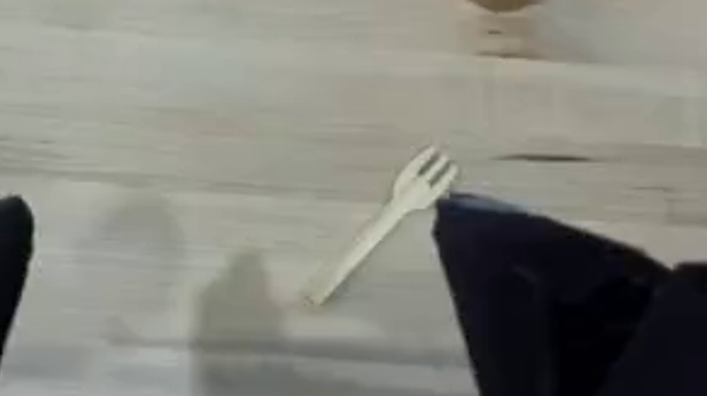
[request] What distance separates the fork at <385, 222> from the camera? Use centimetres.
[reply] Relative to the camera, the fork at <385, 222> sits at a depth of 51.1 cm.
[request] Tell me the distance between the camera and the surface at <662, 200>. Use centimetres.
[reply] The camera is separated from the surface at <662, 200> by 53.4 cm.
[request] Determine whether the surface at <232, 149> is located at a distance greater than 40 cm from the camera. Return a boolean.
[reply] true
[request] Looking at this photo, what's the depth of the surface at <543, 137>? Use centimetres.
[reply] The distance between the lens and the surface at <543, 137> is 53.1 cm.
[request] Roughly how far is the surface at <543, 137> from the surface at <212, 338> in the actual scene? Use centimetres.
[reply] In the real scene, the surface at <543, 137> and the surface at <212, 338> are separated by 22.1 cm, point to point.
[request] Distance of the surface at <212, 338> from the lens? Use centimetres.
[reply] The surface at <212, 338> sits 49.5 cm from the camera.
[request] Give me the direct distance from the surface at <185, 341> to the fork at <385, 222>. Use centimetres.
[reply] Straight-line distance, the surface at <185, 341> to the fork at <385, 222>: 13.0 cm.
